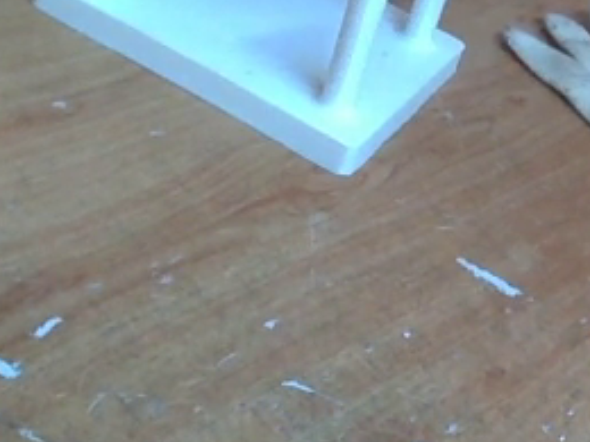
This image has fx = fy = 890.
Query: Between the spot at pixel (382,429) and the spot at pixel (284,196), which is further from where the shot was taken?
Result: the spot at pixel (284,196)
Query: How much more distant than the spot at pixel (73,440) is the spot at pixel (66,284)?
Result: 4.1 centimeters
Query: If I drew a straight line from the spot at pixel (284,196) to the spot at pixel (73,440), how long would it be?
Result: 13.0 centimeters
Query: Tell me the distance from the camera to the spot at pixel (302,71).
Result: 38.0 centimeters
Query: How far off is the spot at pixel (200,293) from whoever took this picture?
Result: 29.5 centimeters
